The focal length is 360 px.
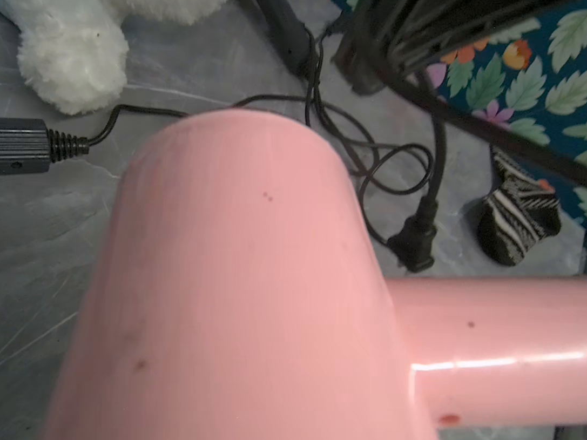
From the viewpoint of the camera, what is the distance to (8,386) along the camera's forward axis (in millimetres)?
170

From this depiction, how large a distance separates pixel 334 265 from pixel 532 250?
0.515 metres

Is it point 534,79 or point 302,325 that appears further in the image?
point 534,79

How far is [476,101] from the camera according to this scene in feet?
2.191

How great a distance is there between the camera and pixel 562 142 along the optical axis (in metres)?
0.627

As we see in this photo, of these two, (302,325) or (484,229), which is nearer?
(302,325)

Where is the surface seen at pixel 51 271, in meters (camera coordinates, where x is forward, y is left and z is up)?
(0.211, 0.153, -0.031)

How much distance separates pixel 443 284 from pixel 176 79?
1.135ft

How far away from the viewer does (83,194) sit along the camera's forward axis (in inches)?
9.79

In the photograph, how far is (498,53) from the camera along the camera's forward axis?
2.050ft

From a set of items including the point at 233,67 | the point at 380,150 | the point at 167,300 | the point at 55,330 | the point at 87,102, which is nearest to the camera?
the point at 167,300

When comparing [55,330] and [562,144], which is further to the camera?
[562,144]

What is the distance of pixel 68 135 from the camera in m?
0.248

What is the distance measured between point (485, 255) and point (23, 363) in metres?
0.450

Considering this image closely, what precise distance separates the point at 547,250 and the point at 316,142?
0.531 metres

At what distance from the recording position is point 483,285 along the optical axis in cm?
9.6

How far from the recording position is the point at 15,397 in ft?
0.556

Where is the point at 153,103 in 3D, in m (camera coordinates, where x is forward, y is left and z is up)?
(0.329, 0.133, 0.101)

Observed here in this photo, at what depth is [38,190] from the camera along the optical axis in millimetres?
234

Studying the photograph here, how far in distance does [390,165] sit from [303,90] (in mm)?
137

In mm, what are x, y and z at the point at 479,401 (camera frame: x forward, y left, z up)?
(83, -40, -37)

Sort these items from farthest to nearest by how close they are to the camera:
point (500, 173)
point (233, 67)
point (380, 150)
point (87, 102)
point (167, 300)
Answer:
point (500, 173)
point (380, 150)
point (233, 67)
point (87, 102)
point (167, 300)

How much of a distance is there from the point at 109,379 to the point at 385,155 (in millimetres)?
443
